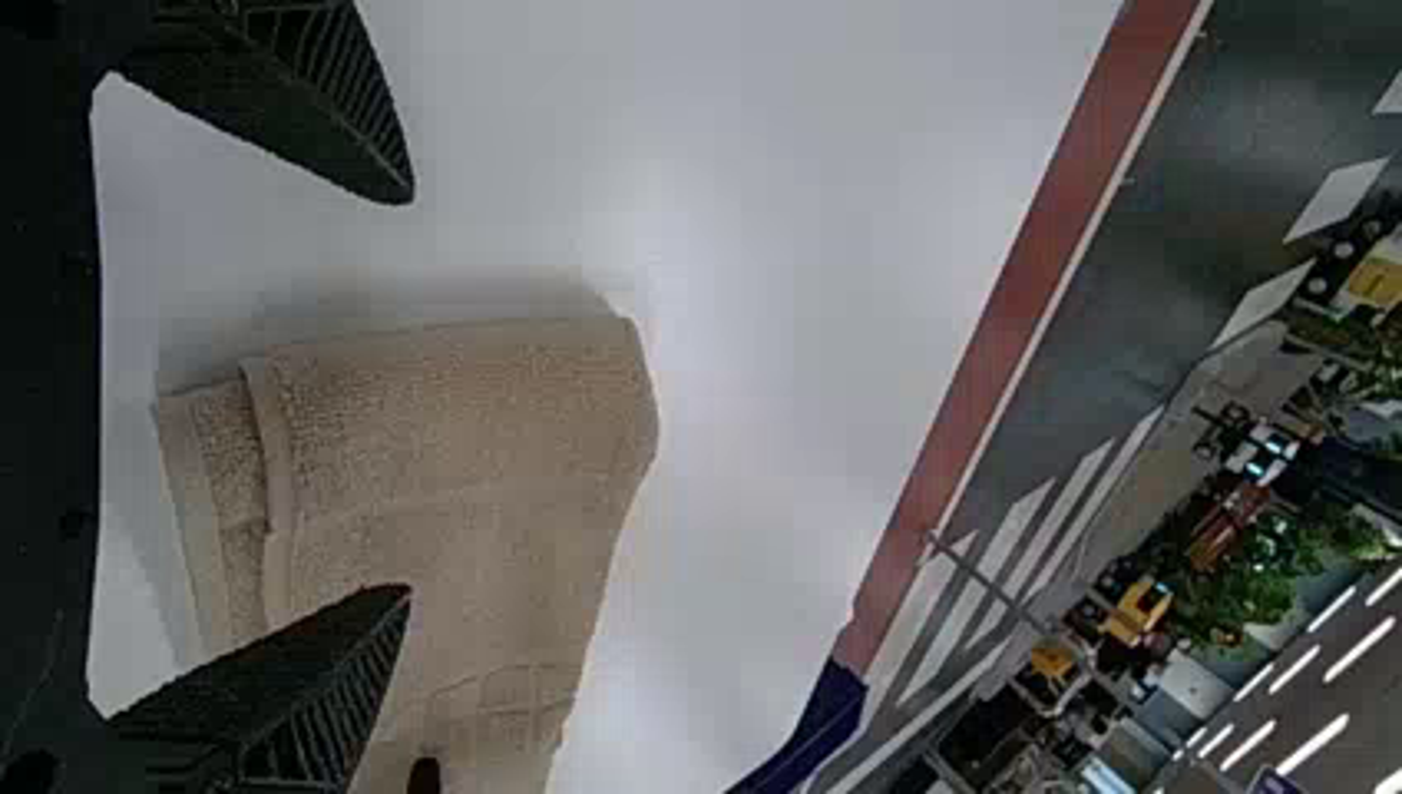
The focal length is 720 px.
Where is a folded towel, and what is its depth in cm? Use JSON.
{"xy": [477, 431], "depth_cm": 27.2}
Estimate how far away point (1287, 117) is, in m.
3.59
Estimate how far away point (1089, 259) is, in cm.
291.2
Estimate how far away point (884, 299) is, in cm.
44.4
